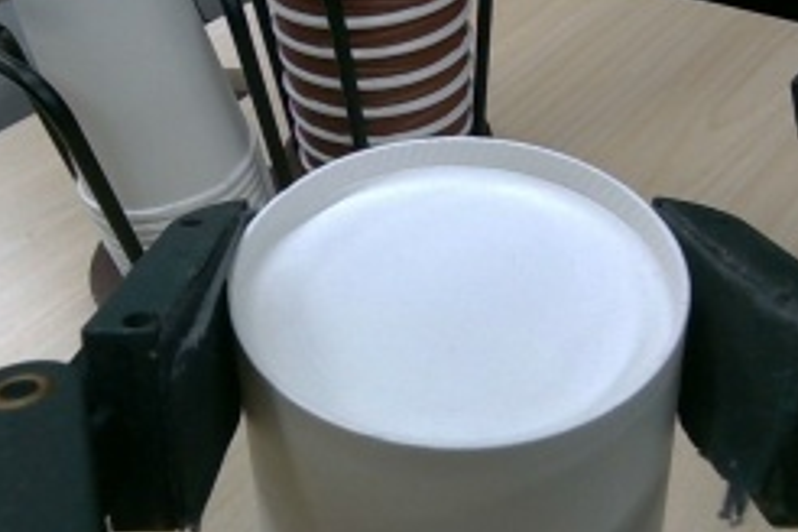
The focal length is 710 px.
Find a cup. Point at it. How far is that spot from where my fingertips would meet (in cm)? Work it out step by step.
Where the fingertips would meet: pixel (459, 238), depth ~ 11.2 cm
Cup: pixel (459, 290), depth ~ 8.8 cm
Forward = object depth - fingertip depth = 8.8 - 11.2 = -2.4 cm
Right of the fingertips ~ -0.2 cm
Down from the fingertips ~ 0.5 cm
Distance = sqrt(forward**2 + right**2 + down**2) = sqrt((-2.4)**2 + (-0.2)**2 + 0.5**2) = 2.5 cm
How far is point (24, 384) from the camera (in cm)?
6.9
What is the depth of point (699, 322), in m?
0.087
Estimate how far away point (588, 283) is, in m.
0.087
